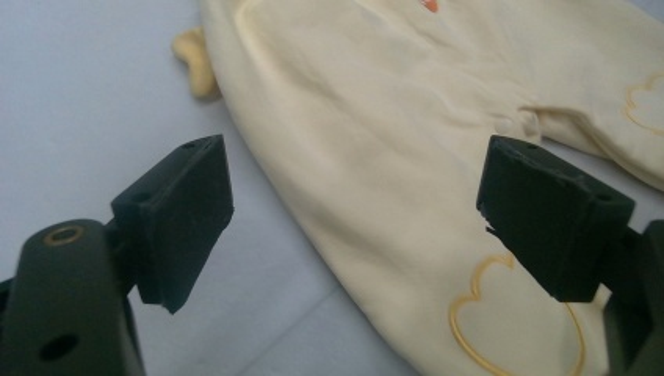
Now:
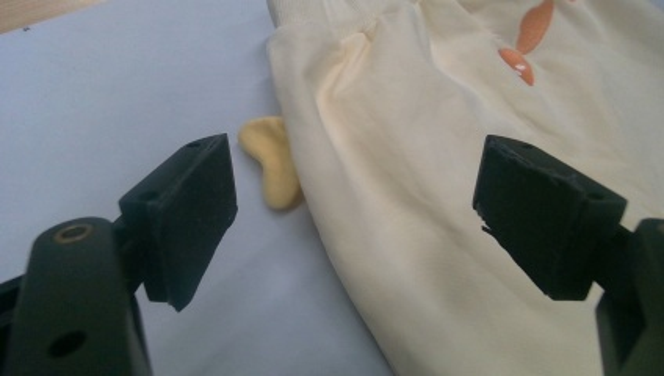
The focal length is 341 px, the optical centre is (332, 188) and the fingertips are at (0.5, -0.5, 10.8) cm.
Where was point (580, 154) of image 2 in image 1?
[471, 61]
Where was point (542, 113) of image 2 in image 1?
[439, 28]
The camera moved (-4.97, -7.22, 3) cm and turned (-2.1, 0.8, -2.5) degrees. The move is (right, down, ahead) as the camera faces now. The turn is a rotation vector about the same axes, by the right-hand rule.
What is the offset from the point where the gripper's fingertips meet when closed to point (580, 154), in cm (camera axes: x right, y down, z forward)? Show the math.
Same point in image 1: (471, 61)
Lens distortion: small
With the camera's turn undone = (471, 61) rotated by (2.1, -0.8, 2.5) degrees = (473, 54)
Parallax in x = 473 - 580 = -107 px
Pixels from centre = 473 - 332 = 141 px
Depth = (focal length * move right - pixels from centre * move ahead) / parallax = (341 * (-4.97) - 141 * 3) / (-107) = (-1694.77 - 423) / (-107) = -2117.77 / (-107) = 19.8 cm
Right of the camera ~ 14.6 cm
Down from the camera ~ -2.0 cm
From the fingertips = (right, down, depth) - fingertips = (14.6, -2.0, 19.8) - (0.5, -0.5, 10.8) = (14.1, -1.5, 9.0) cm
Between the fingers? no
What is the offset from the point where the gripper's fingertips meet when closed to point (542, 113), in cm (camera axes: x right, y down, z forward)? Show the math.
Same point in image 1: (439, 28)
Lens distortion: small
With the camera's turn undone = (439, 28) rotated by (2.1, -0.8, 2.5) degrees = (443, 18)
Parallax in x = 443 - 542 = -99 px
Pixels from centre = 443 - 332 = 111 px
Depth = (focal length * move right - pixels from centre * move ahead) / parallax = (341 * (-4.97) - 111 * 3) / (-99) = (-1694.77 - 333) / (-99) = -2027.77 / (-99) = 20.5 cm
Right of the camera = (x - centre x) * depth / focal length = (542 - 332) * 20.5 / 341 = 12.6 cm
Down from the camera = (y - centre y) * depth / focal length = (113 - 188) * 20.5 / 341 = -4.5 cm
From the fingertips = (right, down, depth) - fingertips = (12.6, -4.5, 20.5) - (0.5, -0.5, 10.8) = (12.1, -4.0, 9.7) cm
Between the fingers? no
